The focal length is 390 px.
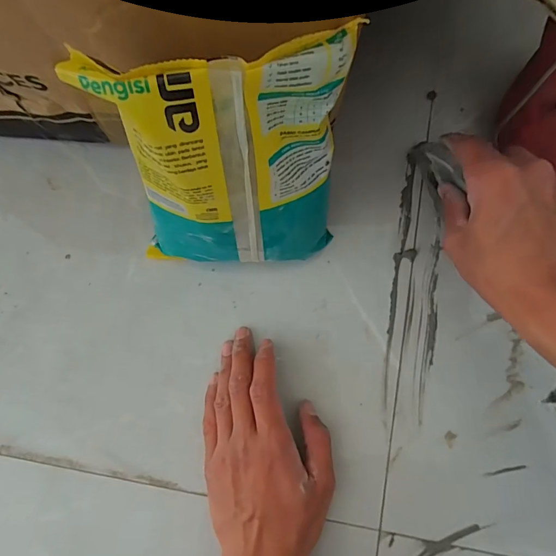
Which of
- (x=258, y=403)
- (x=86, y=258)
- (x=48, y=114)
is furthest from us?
(x=86, y=258)

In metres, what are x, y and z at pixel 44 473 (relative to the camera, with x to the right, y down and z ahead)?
(-0.192, 0.162, 0.320)

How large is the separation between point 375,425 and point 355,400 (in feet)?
0.085

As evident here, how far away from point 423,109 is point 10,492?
0.493 metres

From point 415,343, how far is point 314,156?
18.3cm

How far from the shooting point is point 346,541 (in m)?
0.309

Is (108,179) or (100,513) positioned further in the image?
(108,179)

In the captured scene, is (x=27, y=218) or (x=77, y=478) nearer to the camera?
(x=77, y=478)

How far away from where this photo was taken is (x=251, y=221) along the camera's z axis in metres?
0.269

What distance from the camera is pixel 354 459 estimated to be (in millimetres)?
316

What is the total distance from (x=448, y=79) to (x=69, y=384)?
1.458 ft

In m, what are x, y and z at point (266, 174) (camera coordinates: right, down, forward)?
(-0.007, -0.063, 0.238)

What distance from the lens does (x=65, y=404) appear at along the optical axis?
0.327 m

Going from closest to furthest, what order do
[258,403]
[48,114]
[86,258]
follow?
[258,403]
[48,114]
[86,258]

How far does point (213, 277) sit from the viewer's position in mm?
346

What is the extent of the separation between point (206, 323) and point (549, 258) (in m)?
0.255

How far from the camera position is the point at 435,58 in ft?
1.236

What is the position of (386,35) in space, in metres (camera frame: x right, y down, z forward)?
(0.107, -0.238, 0.381)

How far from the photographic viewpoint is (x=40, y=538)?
0.312 meters

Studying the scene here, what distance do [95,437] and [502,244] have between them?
0.338m

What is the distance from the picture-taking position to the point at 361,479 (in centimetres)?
31.4

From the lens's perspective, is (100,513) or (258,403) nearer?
(258,403)

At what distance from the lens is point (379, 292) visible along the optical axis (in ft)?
1.120
